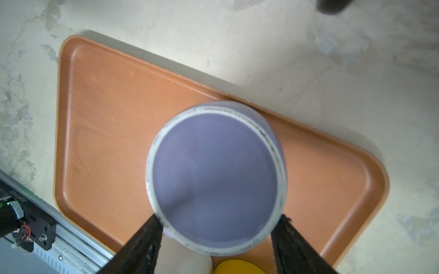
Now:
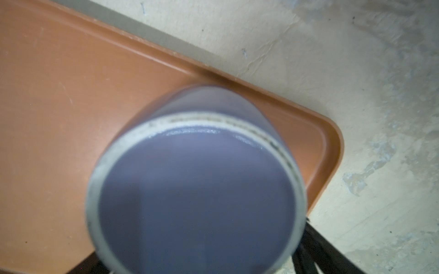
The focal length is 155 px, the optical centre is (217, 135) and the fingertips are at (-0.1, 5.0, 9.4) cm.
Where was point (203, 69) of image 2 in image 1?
[245, 103]
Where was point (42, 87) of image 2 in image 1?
[145, 114]
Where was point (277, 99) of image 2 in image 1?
[309, 129]
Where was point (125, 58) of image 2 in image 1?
[194, 96]
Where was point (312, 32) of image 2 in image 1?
[348, 73]
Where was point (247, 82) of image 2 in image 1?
[282, 114]
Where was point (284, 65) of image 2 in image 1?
[319, 100]
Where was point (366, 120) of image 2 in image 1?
[424, 157]
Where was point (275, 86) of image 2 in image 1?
[310, 118]
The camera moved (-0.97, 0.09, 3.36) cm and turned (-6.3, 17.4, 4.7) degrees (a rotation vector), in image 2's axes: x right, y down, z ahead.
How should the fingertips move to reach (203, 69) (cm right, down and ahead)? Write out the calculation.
Same point in image 1: (245, 103)
Lens distortion: small
Corrected for the turn = (245, 103) rotated by (6.3, -17.4, -4.7) degrees = (194, 85)
Shift in y = 85 - 69 = 16 px
Pixels from centre = 85 - 135 = -50 px
Depth = (focal length * move down - pixels from centre * move ahead) / shift = (155 * 0.09 - (-50) * 3.36) / 16 = (13.95 - (-168)) / 16 = 181.95 / 16 = 11.4 cm
Right of the camera ≈ -1.0 cm
Down from the camera ≈ -4.6 cm
From the fingertips = (right, down, depth) - fingertips = (-1.0, -4.6, 11.4) - (-0.1, 5.0, 9.4) = (-0.9, -9.6, 2.0) cm
Between the fingers? no
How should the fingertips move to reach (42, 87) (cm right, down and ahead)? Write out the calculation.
Same point in image 1: (145, 114)
Lens distortion: small
Corrected for the turn = (145, 114) rotated by (6.3, -17.4, -4.7) degrees = (70, 99)
Shift in x = 70 - 42 = 28 px
Pixels from centre = 70 - 217 = -147 px
Depth = (focal length * move right - pixels from centre * move ahead) / shift = (155 * (-0.97) - (-147) * 3.36) / 28 = (-150.35 - (-493.92)) / 28 = 343.57 / 28 = 12.3 cm
Right of the camera ≈ -13.9 cm
Down from the camera ≈ -3.6 cm
From the fingertips = (right, down, depth) - fingertips = (-13.9, -3.6, 12.3) - (-0.1, 5.0, 9.4) = (-13.8, -8.6, 2.9) cm
Between the fingers? no
